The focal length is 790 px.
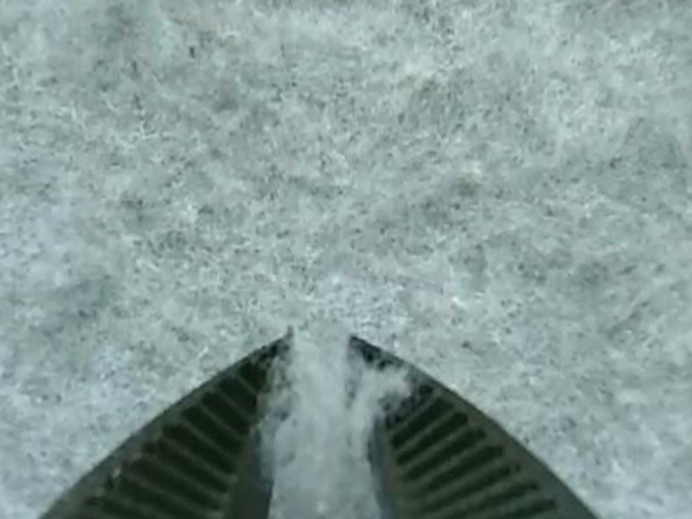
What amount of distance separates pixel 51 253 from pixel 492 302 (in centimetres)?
8.0

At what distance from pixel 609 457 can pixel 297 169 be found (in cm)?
7.5

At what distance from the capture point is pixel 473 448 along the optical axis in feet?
0.34

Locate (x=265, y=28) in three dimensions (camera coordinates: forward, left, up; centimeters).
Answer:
(14.5, 1.5, 4.3)

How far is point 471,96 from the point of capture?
0.471 ft

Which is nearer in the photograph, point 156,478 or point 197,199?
point 156,478

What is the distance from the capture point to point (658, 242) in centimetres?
14.1

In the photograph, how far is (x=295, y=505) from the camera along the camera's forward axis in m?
0.14

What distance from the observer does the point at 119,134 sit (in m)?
0.14

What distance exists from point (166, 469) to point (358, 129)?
0.07 m

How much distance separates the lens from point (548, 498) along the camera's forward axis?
0.302 feet

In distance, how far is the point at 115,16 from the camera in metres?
0.14

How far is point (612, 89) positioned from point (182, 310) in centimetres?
8.8

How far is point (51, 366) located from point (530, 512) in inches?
3.54

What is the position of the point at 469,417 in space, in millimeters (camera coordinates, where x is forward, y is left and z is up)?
(109, -17, -22)

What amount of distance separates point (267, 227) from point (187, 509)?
6.0cm

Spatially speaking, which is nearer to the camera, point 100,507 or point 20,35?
point 100,507

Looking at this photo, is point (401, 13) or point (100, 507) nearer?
point (100, 507)

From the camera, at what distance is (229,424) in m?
0.11

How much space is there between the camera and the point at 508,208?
142mm

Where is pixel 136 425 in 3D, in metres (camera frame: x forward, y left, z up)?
(0.140, 0.037, -0.029)
